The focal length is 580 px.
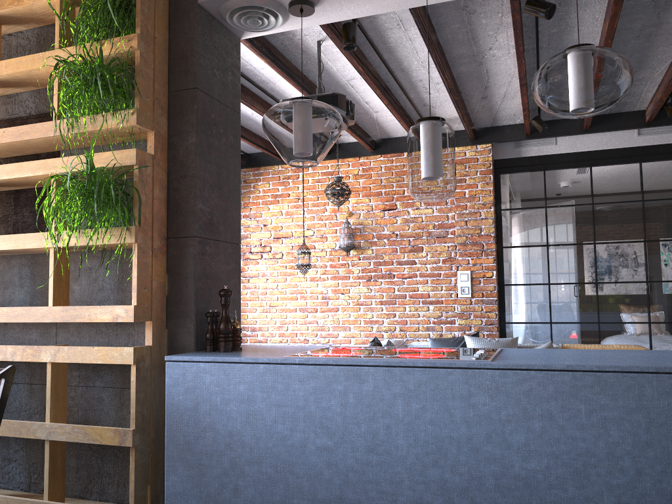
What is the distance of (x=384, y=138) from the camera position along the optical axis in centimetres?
603

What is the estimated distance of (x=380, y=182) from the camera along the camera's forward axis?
19.9 feet

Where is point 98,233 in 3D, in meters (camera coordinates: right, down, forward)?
(-0.97, -0.09, 2.38)

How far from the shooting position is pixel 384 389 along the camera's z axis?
6.61 ft

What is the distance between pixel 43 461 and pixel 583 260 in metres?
4.76

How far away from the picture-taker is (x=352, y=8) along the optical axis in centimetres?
272

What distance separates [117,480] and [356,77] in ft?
10.3

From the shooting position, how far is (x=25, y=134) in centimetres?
265

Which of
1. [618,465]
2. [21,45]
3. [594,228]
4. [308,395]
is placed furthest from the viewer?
[594,228]

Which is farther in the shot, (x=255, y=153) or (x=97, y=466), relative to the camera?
(x=255, y=153)

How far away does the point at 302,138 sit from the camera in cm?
250

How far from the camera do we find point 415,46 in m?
3.87

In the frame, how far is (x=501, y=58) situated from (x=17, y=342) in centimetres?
348

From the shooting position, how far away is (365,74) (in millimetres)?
4012

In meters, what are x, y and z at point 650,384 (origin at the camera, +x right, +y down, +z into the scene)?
(0.94, 0.39, 1.74)

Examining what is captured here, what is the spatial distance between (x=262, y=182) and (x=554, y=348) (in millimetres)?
3502

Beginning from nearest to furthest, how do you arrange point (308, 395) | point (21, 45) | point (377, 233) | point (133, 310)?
point (308, 395), point (133, 310), point (21, 45), point (377, 233)

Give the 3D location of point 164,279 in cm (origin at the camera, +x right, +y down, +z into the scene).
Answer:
(-76, 11, 257)

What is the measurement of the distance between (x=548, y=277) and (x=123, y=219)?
4.32 meters

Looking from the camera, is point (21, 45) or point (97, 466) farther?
point (21, 45)

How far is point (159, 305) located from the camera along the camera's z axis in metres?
2.53

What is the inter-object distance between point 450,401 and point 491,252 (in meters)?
3.90

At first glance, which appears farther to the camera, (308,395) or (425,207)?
(425,207)
